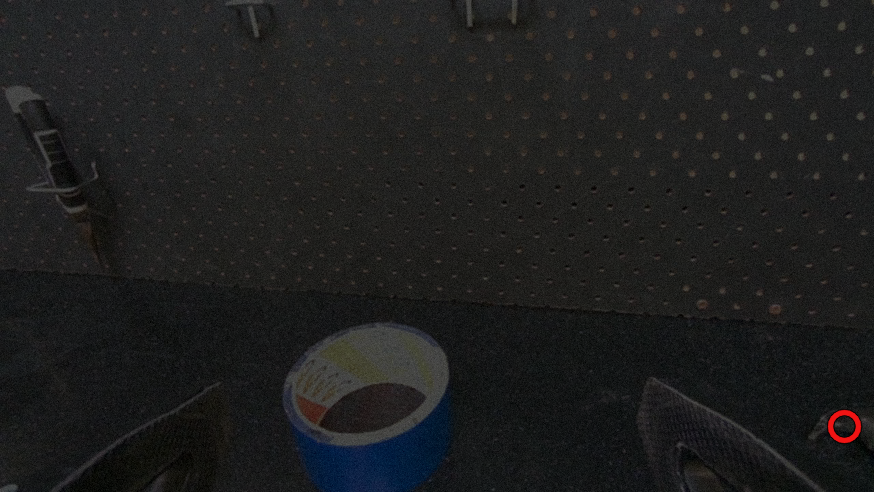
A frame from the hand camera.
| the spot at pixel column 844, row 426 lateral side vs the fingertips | right |
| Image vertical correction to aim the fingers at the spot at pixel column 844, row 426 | down |
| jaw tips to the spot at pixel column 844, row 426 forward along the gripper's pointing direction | 11 centimetres |
